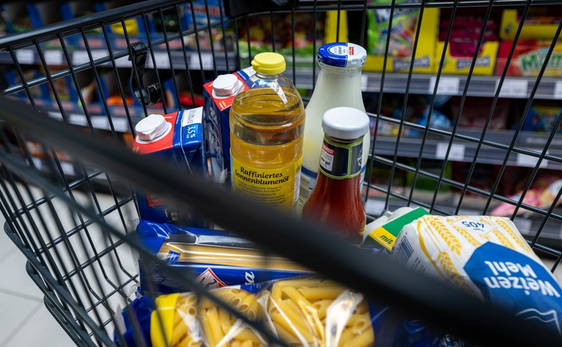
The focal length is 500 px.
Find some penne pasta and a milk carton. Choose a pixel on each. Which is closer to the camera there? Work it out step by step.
Penne pasta: at (307, 282), depth ≈ 42.1 cm
Milk carton: at (174, 149), depth ≈ 48.1 cm
Compare the depths: 42.1 < 48.1
Closer: penne pasta
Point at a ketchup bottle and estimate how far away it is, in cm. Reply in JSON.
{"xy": [340, 174], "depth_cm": 43.0}
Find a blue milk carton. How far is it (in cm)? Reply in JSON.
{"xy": [219, 120], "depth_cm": 51.0}
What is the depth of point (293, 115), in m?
0.484
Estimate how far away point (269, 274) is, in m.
0.440
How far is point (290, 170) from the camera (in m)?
0.474
